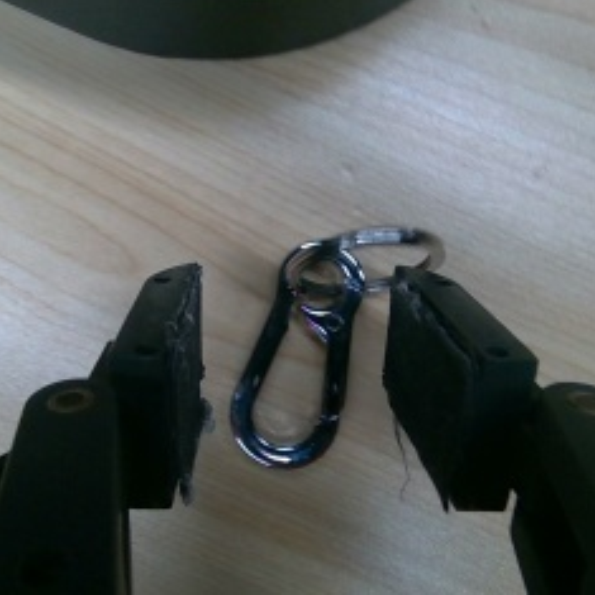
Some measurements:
In real life, the dark metal carabiner at 330,317 is about 0.050 m long.
The dark metal carabiner at 330,317 is approximately 0.020 m in width.
